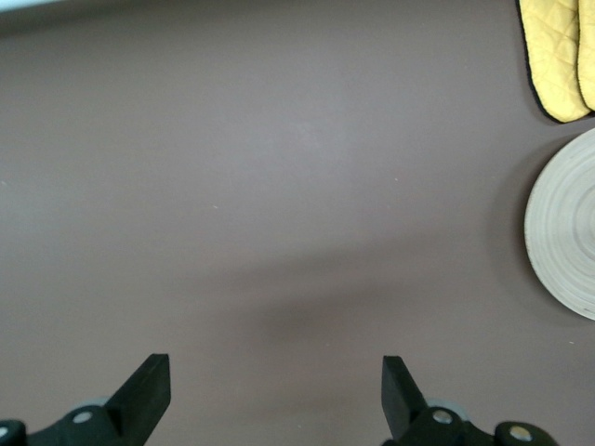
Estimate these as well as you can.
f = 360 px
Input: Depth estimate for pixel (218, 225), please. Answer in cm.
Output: 56.0
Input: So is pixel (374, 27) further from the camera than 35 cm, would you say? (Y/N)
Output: Y
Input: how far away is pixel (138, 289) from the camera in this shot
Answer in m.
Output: 0.576
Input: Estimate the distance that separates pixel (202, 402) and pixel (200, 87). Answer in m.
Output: 0.504
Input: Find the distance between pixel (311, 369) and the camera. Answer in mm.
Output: 581
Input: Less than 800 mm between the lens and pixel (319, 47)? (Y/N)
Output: Y
